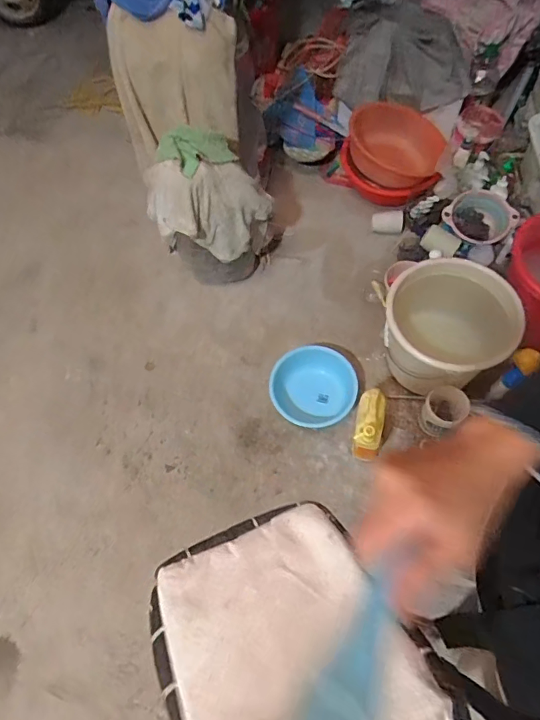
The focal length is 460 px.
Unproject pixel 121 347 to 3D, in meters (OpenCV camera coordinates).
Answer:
(-0.496, -0.041, 1.537)

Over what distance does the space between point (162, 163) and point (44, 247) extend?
85.0 centimetres

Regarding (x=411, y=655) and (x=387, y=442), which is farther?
(x=387, y=442)

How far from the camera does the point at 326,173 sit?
1881 mm

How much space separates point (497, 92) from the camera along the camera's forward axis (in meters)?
2.154

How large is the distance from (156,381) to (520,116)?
1.827m

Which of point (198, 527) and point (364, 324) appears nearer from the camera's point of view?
point (198, 527)

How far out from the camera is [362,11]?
6.568 ft

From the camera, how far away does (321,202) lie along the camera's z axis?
185.8 cm

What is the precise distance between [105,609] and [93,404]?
0.592m

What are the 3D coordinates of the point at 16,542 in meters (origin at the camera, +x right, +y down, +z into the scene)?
(-0.726, 0.521, 1.317)

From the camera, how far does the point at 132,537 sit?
1.288 m

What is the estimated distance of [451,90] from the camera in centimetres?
179.2

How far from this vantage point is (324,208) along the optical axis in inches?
72.74

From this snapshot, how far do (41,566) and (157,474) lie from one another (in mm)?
394

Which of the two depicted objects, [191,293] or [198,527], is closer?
[198,527]

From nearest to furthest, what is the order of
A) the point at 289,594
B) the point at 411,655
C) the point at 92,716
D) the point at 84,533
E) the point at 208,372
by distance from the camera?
the point at 411,655 → the point at 289,594 → the point at 92,716 → the point at 84,533 → the point at 208,372

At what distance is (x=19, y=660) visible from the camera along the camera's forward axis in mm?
1171

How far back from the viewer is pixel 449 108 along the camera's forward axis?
178.6 centimetres

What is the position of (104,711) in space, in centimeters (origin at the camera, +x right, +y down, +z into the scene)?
(-39.9, 85.0, 111.3)

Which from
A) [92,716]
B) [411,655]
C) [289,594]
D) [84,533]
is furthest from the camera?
[84,533]

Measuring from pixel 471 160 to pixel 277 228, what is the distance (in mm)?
833

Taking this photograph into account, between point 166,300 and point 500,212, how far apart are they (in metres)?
1.183
